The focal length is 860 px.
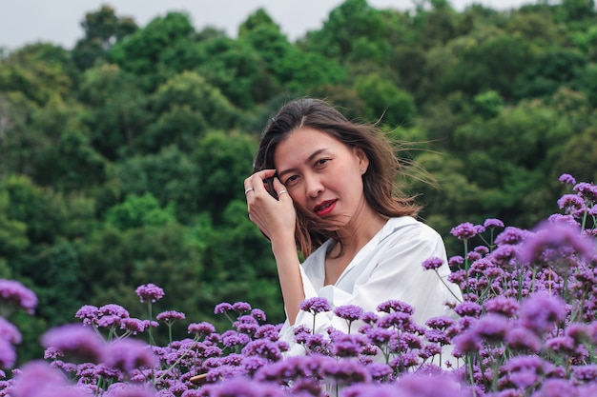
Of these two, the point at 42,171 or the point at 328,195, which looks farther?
the point at 42,171

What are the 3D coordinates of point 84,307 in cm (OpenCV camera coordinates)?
(-67, 35, 270)

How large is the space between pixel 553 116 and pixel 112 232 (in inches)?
985

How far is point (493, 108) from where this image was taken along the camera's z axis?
56.3 m

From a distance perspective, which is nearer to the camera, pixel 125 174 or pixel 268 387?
pixel 268 387

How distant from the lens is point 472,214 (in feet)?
137

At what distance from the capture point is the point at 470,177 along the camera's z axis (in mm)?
46469

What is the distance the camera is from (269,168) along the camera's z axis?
3.91m

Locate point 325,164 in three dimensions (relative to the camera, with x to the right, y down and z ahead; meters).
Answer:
(0.11, -0.14, 3.49)

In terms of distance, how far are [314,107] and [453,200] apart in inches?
1467

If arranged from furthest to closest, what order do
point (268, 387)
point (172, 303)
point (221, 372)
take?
1. point (172, 303)
2. point (221, 372)
3. point (268, 387)

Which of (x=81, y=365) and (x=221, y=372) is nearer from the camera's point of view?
(x=221, y=372)

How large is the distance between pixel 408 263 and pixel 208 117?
57336 millimetres

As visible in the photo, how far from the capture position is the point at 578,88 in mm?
57438

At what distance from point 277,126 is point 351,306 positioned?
1574 millimetres

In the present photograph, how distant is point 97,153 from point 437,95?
28.0 metres

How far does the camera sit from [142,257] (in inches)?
1624

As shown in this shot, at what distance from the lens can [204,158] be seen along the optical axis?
5138cm

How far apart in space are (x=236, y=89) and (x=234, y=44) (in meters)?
6.42

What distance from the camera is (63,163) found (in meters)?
50.6

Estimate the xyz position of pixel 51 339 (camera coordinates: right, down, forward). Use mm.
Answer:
(-387, 221, 1345)

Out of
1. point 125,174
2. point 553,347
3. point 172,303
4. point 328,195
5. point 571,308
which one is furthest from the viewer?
point 125,174

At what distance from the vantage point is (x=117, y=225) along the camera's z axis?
46969 mm
